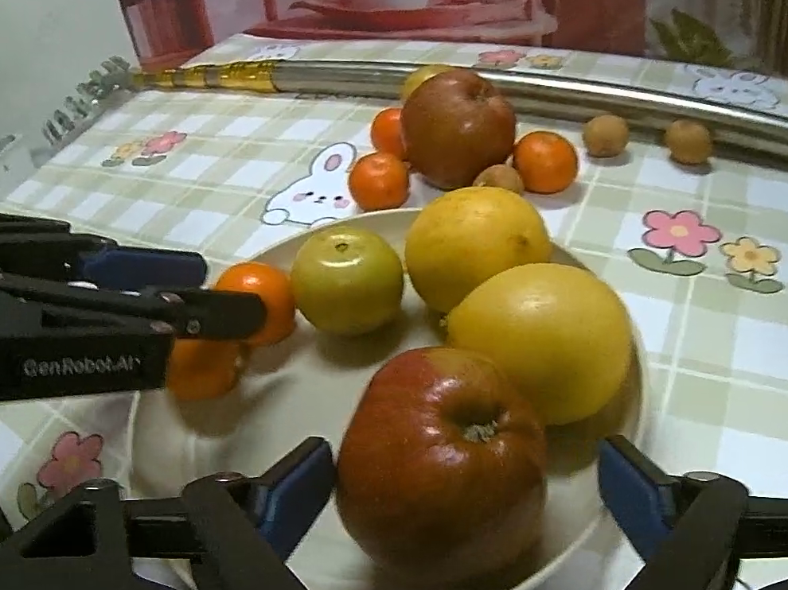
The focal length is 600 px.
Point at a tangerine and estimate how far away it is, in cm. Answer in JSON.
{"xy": [545, 159], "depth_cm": 32.3}
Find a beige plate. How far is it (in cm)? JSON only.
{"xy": [302, 389], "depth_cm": 24.8}
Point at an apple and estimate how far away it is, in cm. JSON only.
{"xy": [444, 453], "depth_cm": 12.7}
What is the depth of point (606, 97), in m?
0.38
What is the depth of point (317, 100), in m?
0.49
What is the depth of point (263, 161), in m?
0.42
